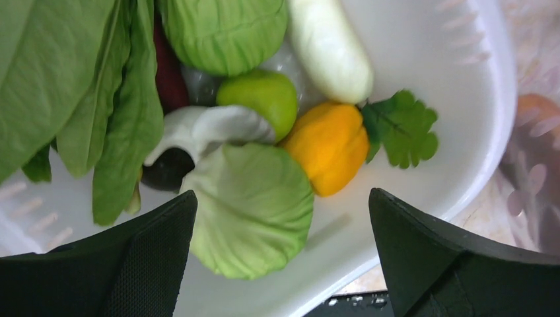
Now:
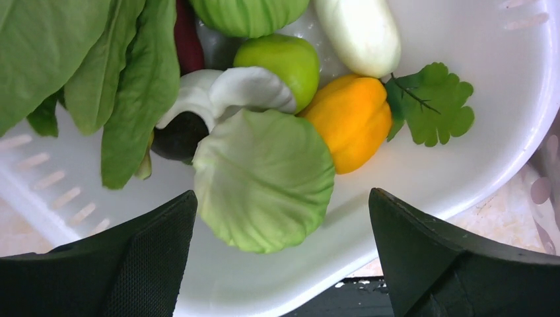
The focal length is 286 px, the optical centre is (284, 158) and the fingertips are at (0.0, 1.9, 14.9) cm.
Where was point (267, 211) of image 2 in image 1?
[247, 241]
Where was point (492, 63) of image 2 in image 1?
[451, 92]
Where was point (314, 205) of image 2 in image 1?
[293, 232]
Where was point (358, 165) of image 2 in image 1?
[339, 187]
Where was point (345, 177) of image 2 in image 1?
[327, 199]
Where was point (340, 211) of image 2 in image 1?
[323, 233]
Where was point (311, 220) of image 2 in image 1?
[291, 246]
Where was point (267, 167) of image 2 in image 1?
[246, 199]
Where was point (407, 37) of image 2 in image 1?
[378, 64]
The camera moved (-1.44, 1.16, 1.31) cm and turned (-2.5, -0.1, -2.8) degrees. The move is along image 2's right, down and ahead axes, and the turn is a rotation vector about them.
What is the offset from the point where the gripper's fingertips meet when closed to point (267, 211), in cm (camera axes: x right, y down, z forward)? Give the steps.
Same point in image 1: (247, 241)
Lens distortion: small
Without the rotation = (247, 241) rotated by (2.5, 0.1, 2.8) degrees = (244, 226)
Disparity in x = 244 − 267 = -23 px
Pixels from centre = 244 − 284 = -40 px
Depth = (focal length × move right − pixels from centre × move ahead) ÷ disparity = (286 × (-1.44) − (-40) × 1.31) ÷ (-23) = (-411.84 − (-52.4)) ÷ (-23) = -359.44 ÷ (-23) = 15.6 cm
Right of the camera = (x − centre x) × depth ÷ focal length = (267 − 284) × 15.6 ÷ 286 = -0.9 cm
Down from the camera = (y − centre y) × depth ÷ focal length = (211 − 158) × 15.6 ÷ 286 = 2.9 cm
Offset = (right, down, depth) − fingertips = (-0.9, 2.9, 15.6) − (0.0, 1.9, 14.9) = (-0.9, 1.0, 0.7) cm
Would the fingertips close on that exact spot? maybe
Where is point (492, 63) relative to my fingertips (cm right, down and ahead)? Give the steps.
Same point in image 1: (451, 92)
Lens distortion: small
Without the rotation = (451, 92) rotated by (2.5, 0.1, 2.8) degrees = (457, 87)
Disparity in x = 457 − 492 = -35 px
Pixels from centre = 457 − 284 = 173 px
Depth = (focal length × move right − pixels from centre × move ahead) ÷ disparity = (286 × (-1.44) − 173 × 1.31) ÷ (-35) = (-411.84 − 226.63) ÷ (-35) = -638.47 ÷ (-35) = 18.2 cm
Right of the camera ≈ 13.4 cm
Down from the camera ≈ -6.2 cm
Offset = (right, down, depth) − fingertips = (13.4, -6.2, 18.2) − (0.0, 1.9, 14.9) = (13.4, -8.1, 3.3) cm
Would the fingertips close on that exact spot? no
